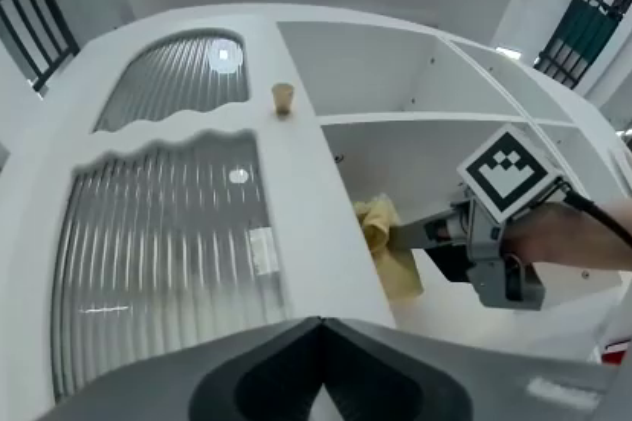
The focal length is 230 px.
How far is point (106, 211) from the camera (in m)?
0.14
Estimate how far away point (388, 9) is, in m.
2.50
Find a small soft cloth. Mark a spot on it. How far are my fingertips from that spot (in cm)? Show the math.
Where the fingertips would meet: pixel (335, 308), depth ~ 11.0 cm
Small soft cloth: pixel (399, 275), depth ~ 27.6 cm
Forward = object depth - fingertip depth = 27.6 - 11.0 = 16.6 cm
Right of the fingertips ~ 9.3 cm
Down from the fingertips ~ 3.8 cm
Total distance = sqrt(forward**2 + right**2 + down**2) = sqrt(16.6**2 + 9.3**2 + 3.8**2) = 19.4 cm
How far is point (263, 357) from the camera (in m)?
0.07
